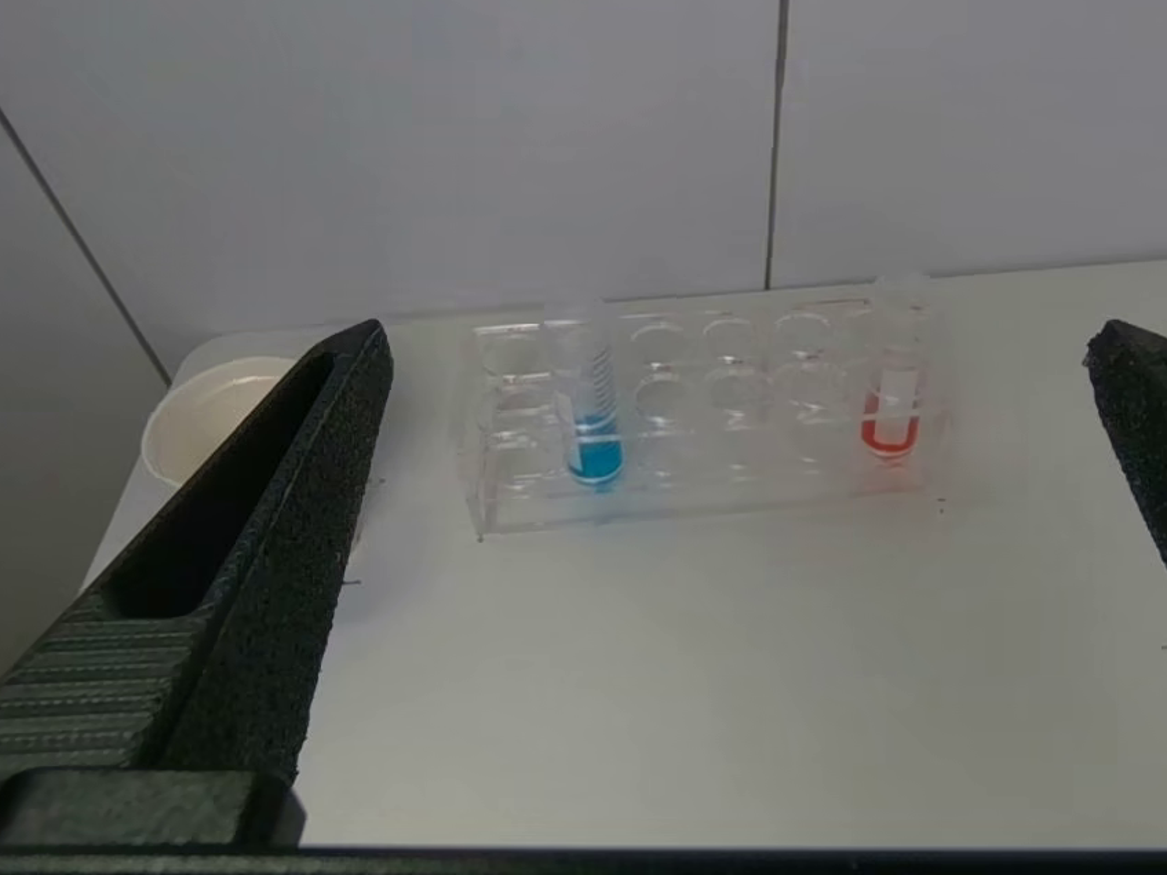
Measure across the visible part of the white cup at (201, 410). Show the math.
Real span ~ 7.0 cm
Endpoints: (147, 469), (251, 357)
Span in pixels = sqrt((251 - 147)**2 + (469 - 357)**2) = 153 px
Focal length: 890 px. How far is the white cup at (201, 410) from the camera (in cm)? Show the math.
Depth = focal length * real span / span in pixels = 890 * 7.0 / 153 = 40.7 cm
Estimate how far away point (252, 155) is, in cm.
48.1
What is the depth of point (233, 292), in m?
0.550
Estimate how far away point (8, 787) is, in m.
0.061
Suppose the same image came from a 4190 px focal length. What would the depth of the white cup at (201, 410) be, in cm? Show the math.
Depth = focal length * real span / span in pixels = 4190 * 7.0 / 153 = 191.7 cm
